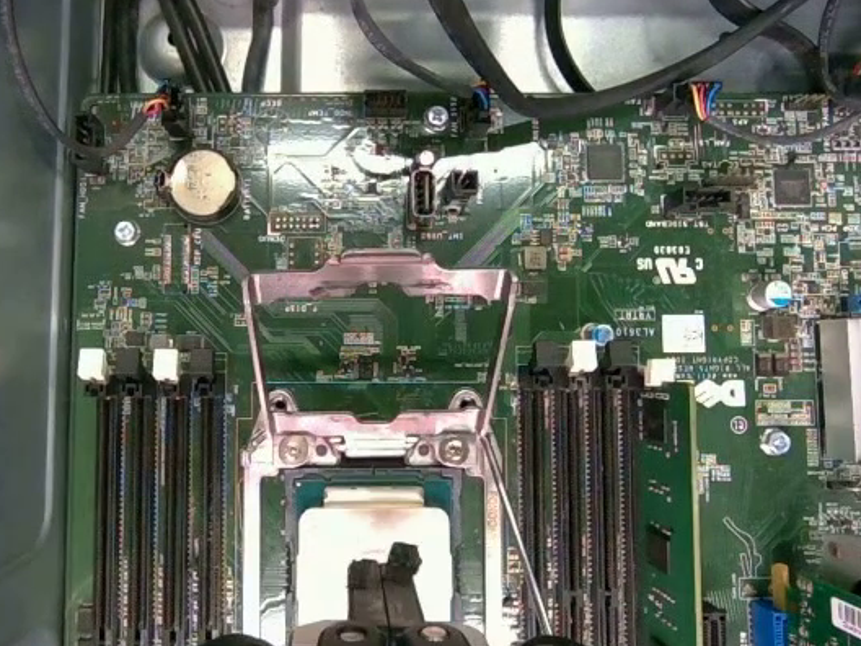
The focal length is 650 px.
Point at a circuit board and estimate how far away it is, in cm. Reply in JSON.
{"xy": [667, 467], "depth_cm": 17.0}
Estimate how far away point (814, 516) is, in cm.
19.1
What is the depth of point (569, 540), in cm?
18.8
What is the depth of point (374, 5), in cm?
21.7
